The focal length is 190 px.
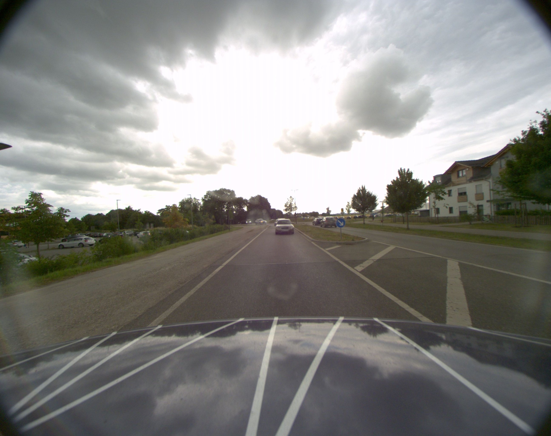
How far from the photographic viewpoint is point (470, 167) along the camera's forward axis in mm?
27969

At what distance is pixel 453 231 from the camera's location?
1889 centimetres

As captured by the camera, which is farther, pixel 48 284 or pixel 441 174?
pixel 441 174

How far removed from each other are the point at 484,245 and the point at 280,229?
12770 millimetres

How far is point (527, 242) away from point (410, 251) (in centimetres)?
1021

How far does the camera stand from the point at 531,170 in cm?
922

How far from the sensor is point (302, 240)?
1334cm

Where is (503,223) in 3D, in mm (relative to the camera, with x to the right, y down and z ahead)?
(24993, 415, 21297)

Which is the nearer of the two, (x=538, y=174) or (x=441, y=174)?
(x=538, y=174)

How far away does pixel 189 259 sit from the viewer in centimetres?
925

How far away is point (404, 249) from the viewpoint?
9.22 m

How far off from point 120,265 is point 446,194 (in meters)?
36.6

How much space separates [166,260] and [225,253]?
280 cm

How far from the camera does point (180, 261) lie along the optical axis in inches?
354

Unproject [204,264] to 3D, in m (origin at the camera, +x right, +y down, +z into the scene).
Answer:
(-2.90, 1.76, 7.75)

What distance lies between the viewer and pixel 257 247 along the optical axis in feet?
36.2

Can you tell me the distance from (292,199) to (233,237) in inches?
2010

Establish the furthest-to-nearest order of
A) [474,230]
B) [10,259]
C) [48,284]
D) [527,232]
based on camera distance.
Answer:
1. [474,230]
2. [527,232]
3. [10,259]
4. [48,284]

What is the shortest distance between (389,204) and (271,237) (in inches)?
590

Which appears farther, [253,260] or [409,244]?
[409,244]

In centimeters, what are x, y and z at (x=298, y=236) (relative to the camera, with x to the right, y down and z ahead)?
(187, 140, 1642)

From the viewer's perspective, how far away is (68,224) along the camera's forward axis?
37.4 feet

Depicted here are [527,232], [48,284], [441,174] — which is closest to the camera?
[48,284]
